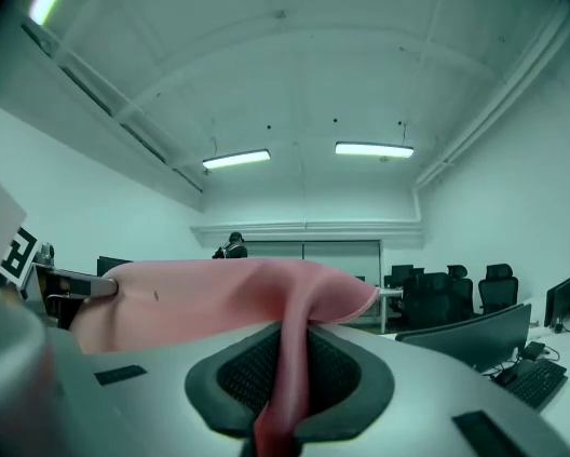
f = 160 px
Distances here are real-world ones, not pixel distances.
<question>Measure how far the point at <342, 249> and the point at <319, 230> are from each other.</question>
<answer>0.69 m</answer>
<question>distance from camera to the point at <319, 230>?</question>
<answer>3.56 m</answer>
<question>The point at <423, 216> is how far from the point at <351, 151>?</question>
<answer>2.33 m</answer>
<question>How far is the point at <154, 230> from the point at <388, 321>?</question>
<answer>4.85 m</answer>
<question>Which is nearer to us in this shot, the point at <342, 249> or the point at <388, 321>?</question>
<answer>the point at <388, 321></answer>
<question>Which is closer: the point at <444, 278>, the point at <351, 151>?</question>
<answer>the point at <444, 278></answer>
